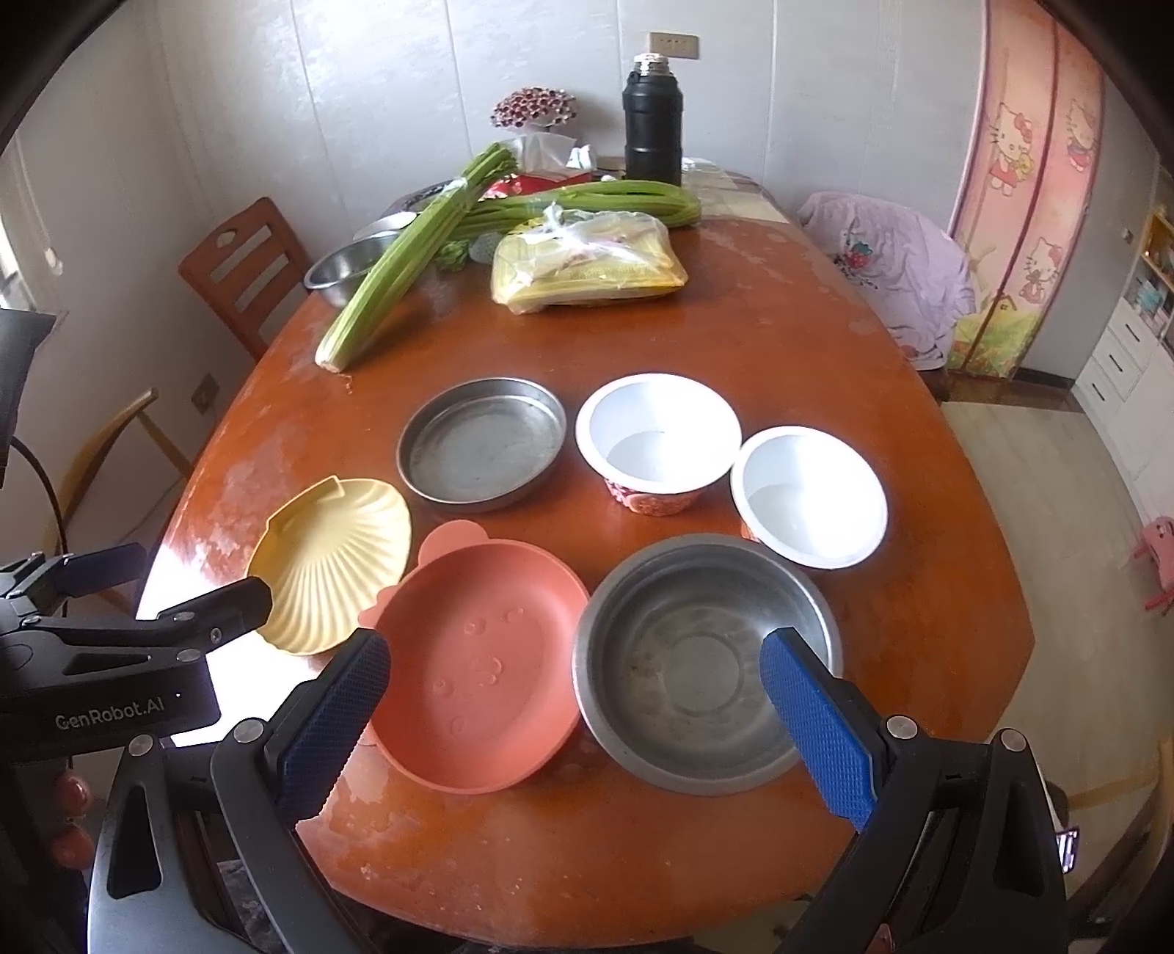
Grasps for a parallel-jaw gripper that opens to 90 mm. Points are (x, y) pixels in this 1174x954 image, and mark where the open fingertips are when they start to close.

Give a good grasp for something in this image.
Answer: [[393, 480], [427, 467]]

